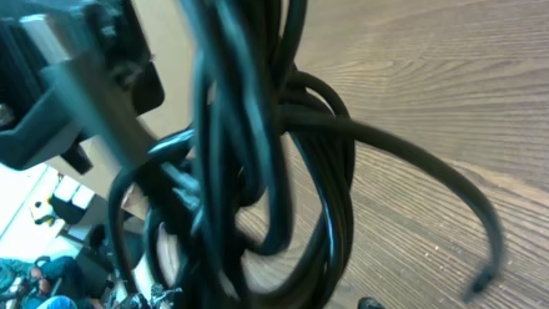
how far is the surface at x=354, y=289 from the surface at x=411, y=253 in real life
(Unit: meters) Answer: 0.069m
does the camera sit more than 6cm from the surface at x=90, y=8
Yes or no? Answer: yes
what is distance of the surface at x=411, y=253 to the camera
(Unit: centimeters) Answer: 37.8cm
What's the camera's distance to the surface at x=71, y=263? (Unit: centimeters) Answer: 323.3cm
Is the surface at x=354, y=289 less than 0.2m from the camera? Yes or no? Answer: no
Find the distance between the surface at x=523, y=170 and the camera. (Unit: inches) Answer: 13.4in
